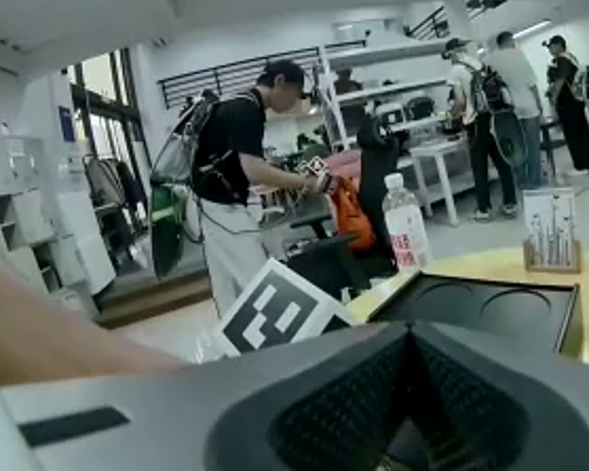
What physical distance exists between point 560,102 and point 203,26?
12.797ft

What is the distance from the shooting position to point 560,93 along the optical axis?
220.9cm

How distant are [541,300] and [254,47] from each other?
747.6 cm

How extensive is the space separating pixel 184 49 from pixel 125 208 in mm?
4451

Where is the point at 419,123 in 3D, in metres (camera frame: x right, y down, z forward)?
(1.211, -1.125, 2.909)

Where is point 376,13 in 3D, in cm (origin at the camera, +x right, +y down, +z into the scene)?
(138.1, -446.6, 536.7)

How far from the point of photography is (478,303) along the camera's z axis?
358 mm

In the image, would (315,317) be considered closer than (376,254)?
Yes

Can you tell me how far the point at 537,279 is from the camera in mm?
429

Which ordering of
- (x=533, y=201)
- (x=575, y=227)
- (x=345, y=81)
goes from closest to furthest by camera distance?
(x=575, y=227) < (x=533, y=201) < (x=345, y=81)

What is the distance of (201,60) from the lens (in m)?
7.00

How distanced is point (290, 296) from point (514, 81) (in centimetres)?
318.4

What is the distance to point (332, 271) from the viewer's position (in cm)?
147.1

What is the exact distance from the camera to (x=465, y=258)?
1.962ft

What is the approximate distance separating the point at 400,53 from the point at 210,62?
541.6cm

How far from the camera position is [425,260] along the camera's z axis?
1.724ft

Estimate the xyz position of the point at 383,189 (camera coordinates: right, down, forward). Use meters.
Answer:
(0.406, -0.214, 1.455)

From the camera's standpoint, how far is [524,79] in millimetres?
2203

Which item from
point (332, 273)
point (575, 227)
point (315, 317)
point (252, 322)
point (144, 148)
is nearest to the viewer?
point (315, 317)

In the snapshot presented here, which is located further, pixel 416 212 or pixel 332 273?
pixel 332 273

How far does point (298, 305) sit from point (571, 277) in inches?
18.42

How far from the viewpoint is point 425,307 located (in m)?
0.40
